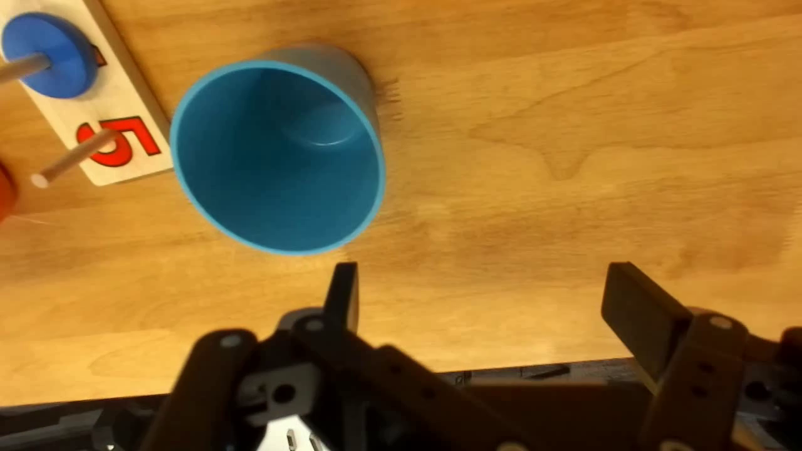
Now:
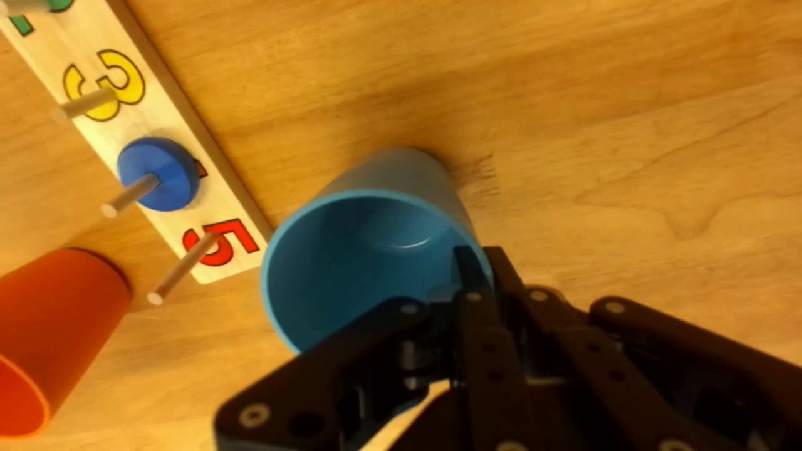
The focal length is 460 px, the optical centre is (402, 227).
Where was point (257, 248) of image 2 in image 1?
[158, 151]
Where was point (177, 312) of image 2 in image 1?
[66, 218]
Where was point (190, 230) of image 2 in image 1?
[85, 125]
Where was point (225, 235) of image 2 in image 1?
[124, 134]
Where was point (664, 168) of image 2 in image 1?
[546, 110]
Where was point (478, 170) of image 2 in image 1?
[384, 94]
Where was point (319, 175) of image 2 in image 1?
hidden
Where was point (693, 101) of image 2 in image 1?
[574, 49]
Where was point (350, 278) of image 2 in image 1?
[248, 178]
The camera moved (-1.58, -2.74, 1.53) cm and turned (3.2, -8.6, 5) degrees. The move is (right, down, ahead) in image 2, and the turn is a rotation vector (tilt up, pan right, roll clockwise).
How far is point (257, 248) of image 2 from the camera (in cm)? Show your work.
Same point in image 1: (158, 151)
Lens distortion: small
Corrected for the turn = (158, 151) rotated by (-3.2, 8.6, -5) degrees = (238, 198)
Disparity in y = 198 − 248 = -50 px
Pixels from centre = 198 − 227 = -29 px
Depth = (focal length × move down − pixels from centre × move ahead) / disparity = (460 × (-2.74) − (-29) × 1.53) / (-50) = (-1260.4 − (-44.37)) / (-50) = -1216.03 / (-50) = 24.3 cm
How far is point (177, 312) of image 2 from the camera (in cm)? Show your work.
Same point in image 1: (66, 218)
Lens distortion: small
Corrected for the turn = (66, 218) rotated by (-3.2, 8.6, -5) degrees = (163, 267)
Disparity in y = 267 − 312 = -45 px
Pixels from centre = 267 − 227 = 40 px
Depth = (focal length × move down − pixels from centre × move ahead) / disparity = (460 × (-2.74) − 40 × 1.53) / (-45) = (-1260.4 − 61.2) / (-45) = -1321.6 / (-45) = 29.4 cm
